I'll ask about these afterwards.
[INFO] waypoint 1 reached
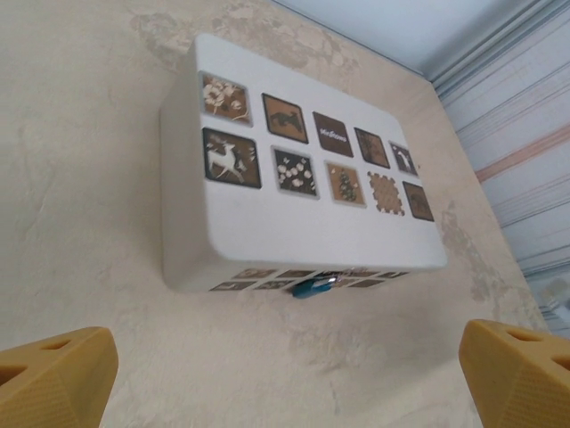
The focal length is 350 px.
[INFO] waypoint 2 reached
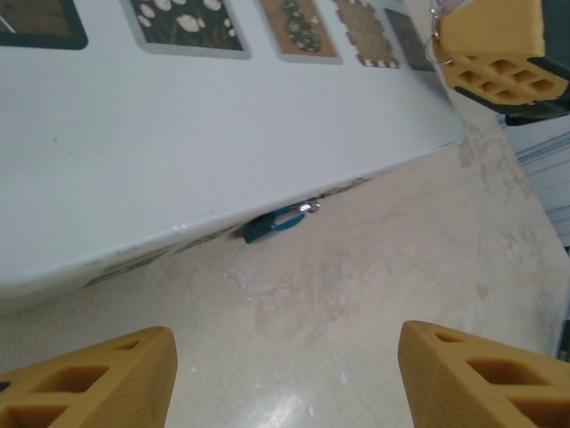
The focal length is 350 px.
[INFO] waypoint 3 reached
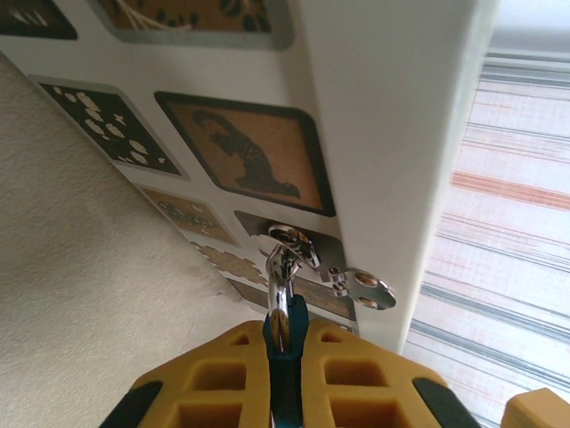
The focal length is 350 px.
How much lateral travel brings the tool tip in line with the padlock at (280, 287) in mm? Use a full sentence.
Compared with the fingertips, the padlock at (280, 287) sits off to the side by 1 mm left.

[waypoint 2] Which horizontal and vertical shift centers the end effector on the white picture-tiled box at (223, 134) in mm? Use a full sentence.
To line the gripper up with the white picture-tiled box at (223, 134), it should move 17 mm left and 49 mm up.

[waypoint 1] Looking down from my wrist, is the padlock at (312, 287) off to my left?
No.

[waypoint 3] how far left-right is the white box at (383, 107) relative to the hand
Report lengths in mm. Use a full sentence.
The left-right offset of the white box at (383, 107) with respect to the end effector is 11 mm right.

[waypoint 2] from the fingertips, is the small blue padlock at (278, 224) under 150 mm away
Yes.

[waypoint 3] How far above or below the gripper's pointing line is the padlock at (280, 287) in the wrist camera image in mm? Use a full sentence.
The up/down move of the end effector in its own frame that lines it up with the padlock at (280, 287) is 21 mm up.

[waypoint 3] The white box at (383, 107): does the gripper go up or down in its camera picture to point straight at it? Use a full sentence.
For the fingers to point right at the white box at (383, 107), the wrist-cam view says move up.

